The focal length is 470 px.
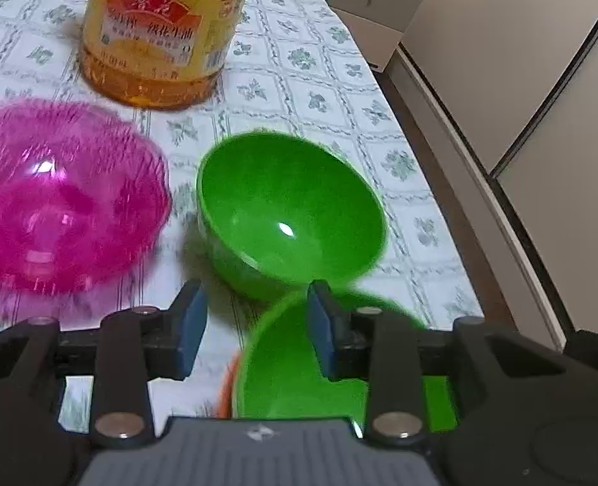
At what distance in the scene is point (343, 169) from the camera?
39.2 cm

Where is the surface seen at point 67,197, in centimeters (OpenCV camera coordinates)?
(-18.0, -3.2, 33.7)

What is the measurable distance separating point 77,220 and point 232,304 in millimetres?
134

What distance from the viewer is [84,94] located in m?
0.438

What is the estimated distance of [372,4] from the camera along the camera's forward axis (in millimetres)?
1514

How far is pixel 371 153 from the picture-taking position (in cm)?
55.7

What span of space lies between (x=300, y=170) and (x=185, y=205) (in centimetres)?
10.3

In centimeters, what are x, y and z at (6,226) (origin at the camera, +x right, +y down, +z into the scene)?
(-21.2, -0.6, 29.7)

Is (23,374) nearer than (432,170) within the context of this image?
Yes

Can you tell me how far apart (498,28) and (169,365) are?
167.4 cm

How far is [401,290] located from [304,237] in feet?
0.353

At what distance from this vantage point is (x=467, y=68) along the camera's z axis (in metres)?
1.564

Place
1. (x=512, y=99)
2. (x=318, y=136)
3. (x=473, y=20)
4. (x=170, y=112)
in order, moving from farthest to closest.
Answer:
(x=473, y=20), (x=512, y=99), (x=318, y=136), (x=170, y=112)

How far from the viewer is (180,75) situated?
44.7 centimetres

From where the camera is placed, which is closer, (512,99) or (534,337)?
(534,337)

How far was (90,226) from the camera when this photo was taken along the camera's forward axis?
12.77 inches

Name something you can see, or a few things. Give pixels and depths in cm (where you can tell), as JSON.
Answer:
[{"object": "clear pink bowl", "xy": [47, 195]}, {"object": "green bowl", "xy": [291, 214], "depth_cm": 40.9}]

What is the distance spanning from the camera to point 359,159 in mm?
541
